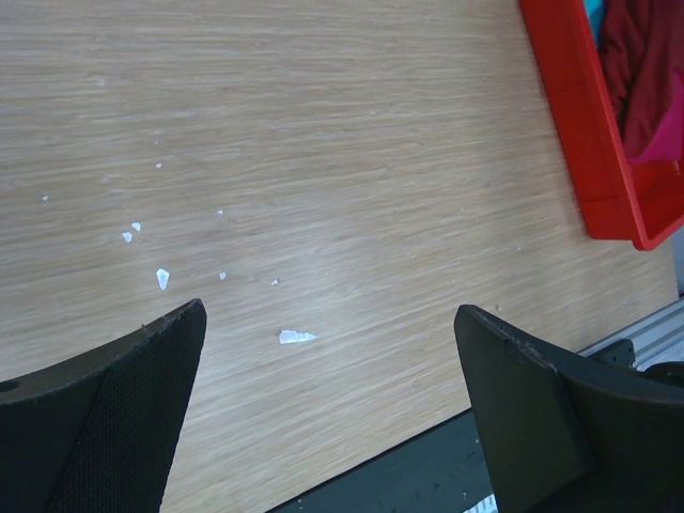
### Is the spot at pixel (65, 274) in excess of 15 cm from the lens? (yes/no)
Yes.

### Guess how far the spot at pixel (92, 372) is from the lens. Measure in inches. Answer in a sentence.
The z-distance from the camera to the spot at pixel (92, 372) is 3.3 in.

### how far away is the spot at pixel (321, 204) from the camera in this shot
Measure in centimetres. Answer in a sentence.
The spot at pixel (321, 204) lies at roughly 39.6 cm from the camera.

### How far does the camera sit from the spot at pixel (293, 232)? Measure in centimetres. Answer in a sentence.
The z-distance from the camera to the spot at pixel (293, 232) is 38.3 cm.

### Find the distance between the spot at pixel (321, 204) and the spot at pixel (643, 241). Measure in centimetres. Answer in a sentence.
The Euclidean distance from the spot at pixel (321, 204) to the spot at pixel (643, 241) measures 40.1 cm.

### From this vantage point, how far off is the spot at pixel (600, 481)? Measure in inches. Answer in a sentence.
The z-distance from the camera to the spot at pixel (600, 481) is 2.8 in.

